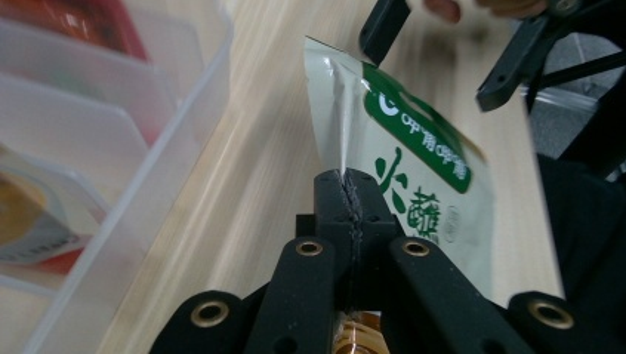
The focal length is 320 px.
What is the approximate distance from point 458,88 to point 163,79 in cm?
19.3

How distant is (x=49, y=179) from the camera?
0.274 feet

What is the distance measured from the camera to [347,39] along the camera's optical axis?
0.240 m

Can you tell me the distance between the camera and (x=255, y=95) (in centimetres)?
19.9

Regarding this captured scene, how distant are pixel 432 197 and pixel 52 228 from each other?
0.132 metres

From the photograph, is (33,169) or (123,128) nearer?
(33,169)

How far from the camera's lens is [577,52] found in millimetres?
1321

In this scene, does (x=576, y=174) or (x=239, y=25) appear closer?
(x=239, y=25)

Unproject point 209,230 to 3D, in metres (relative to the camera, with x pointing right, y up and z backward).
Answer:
(-0.049, -0.025, -0.151)

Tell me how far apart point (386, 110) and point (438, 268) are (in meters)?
0.067

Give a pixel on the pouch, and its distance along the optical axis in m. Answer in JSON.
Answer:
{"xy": [413, 177], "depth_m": 0.123}

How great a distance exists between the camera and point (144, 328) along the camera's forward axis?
0.127 meters

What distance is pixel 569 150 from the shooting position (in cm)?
38.6

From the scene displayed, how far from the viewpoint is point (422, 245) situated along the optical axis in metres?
0.073

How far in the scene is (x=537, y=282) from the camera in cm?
15.7

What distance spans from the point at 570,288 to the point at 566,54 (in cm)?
148.8

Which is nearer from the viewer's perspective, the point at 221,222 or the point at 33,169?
the point at 33,169

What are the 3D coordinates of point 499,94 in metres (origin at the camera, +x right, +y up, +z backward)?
(0.081, 0.036, -0.139)
